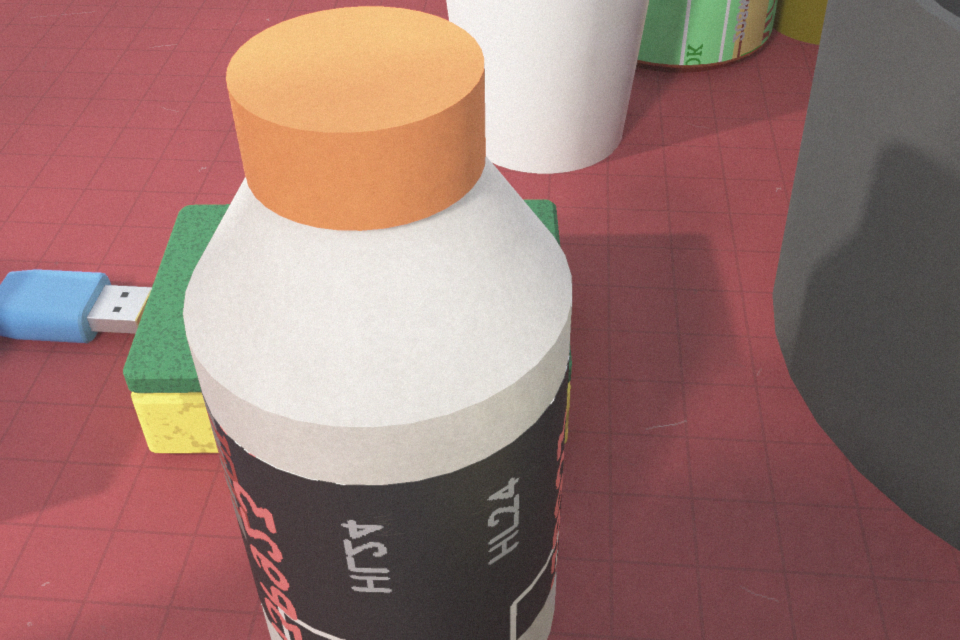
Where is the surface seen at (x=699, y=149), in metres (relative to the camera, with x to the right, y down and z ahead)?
(0.064, -0.050, 0.305)

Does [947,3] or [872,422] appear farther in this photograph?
[947,3]

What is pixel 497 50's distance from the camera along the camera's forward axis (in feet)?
0.892

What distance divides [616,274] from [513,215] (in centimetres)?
13.3

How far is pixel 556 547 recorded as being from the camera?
174 millimetres

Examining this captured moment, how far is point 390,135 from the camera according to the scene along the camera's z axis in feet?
0.367

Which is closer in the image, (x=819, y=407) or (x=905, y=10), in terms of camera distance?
(x=905, y=10)

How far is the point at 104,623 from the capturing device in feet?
0.628

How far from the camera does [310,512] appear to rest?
0.138 m

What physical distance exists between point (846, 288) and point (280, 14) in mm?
247

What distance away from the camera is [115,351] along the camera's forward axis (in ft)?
0.805

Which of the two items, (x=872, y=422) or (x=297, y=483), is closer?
(x=297, y=483)

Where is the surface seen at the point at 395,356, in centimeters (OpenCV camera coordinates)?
(-1.0, 0.4, 12.3)

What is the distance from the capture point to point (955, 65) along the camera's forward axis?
0.519 ft

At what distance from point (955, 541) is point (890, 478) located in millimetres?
16

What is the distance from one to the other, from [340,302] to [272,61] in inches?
1.16

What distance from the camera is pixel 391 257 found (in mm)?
121

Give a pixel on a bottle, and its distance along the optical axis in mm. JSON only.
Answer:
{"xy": [383, 340], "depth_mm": 123}
